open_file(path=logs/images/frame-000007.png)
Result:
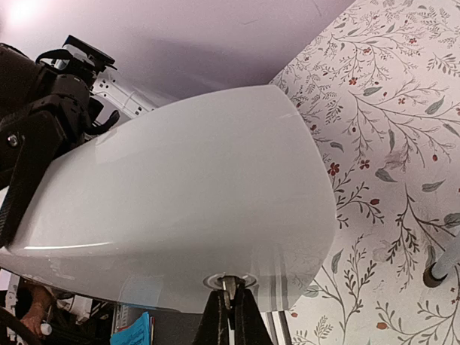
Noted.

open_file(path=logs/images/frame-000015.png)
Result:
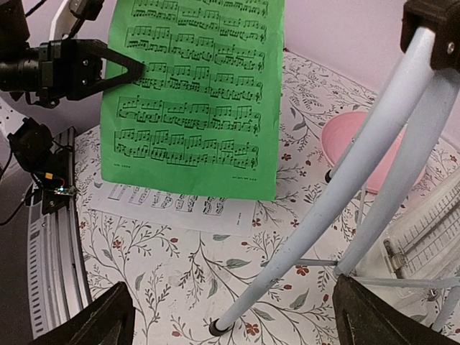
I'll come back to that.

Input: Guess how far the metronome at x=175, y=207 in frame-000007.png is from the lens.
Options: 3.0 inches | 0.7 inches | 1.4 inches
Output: 3.0 inches
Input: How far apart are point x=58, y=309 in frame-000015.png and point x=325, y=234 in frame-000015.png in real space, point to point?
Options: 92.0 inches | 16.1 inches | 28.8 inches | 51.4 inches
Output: 16.1 inches
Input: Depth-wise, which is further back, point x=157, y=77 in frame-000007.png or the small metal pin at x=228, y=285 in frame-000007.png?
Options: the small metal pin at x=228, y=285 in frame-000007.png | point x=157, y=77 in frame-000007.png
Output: point x=157, y=77 in frame-000007.png
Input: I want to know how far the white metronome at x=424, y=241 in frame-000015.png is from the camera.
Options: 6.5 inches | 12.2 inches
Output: 6.5 inches
